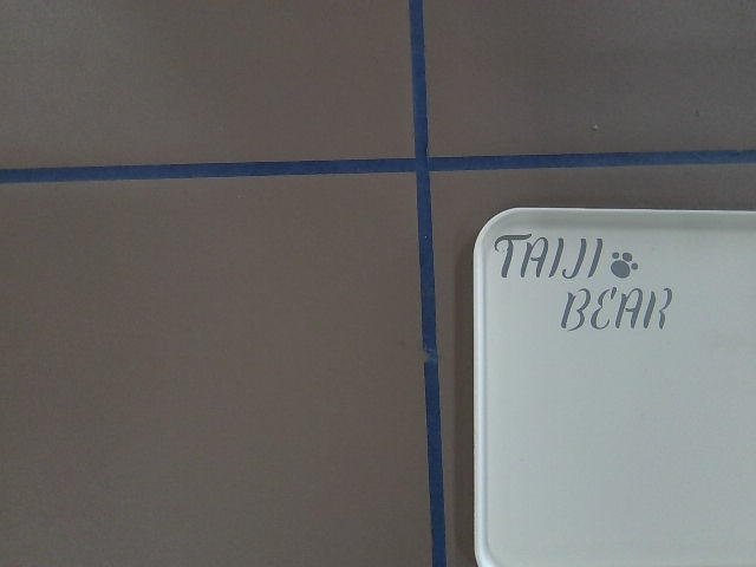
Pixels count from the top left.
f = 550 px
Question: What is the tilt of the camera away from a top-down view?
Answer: about 3°

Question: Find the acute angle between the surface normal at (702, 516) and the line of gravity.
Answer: about 1°

